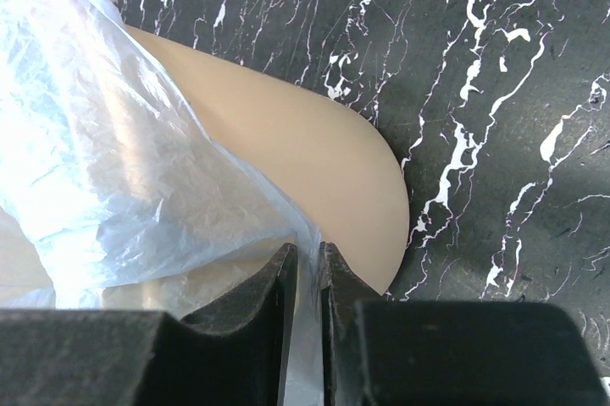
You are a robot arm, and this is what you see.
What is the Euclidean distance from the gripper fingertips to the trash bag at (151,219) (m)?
0.059
